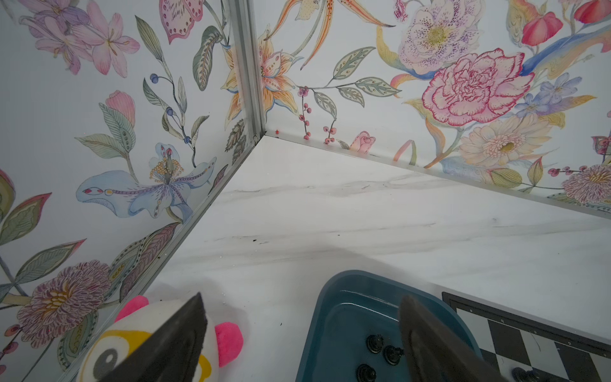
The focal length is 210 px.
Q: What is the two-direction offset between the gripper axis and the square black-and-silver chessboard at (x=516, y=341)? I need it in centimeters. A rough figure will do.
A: Right: 26 centimeters and down: 18 centimeters
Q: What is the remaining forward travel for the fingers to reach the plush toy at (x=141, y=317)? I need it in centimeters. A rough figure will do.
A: 7 centimeters
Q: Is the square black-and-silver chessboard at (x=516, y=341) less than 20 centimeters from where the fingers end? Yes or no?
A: No
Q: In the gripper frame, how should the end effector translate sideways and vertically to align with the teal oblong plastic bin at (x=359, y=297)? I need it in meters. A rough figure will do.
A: Right: 0.08 meters and down: 0.16 meters
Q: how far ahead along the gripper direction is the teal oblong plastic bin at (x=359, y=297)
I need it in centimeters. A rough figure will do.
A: 13 centimeters
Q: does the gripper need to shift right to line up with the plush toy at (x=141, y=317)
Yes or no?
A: No
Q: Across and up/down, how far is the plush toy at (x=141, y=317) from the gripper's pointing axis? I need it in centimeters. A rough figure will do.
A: Left: 16 centimeters and down: 11 centimeters
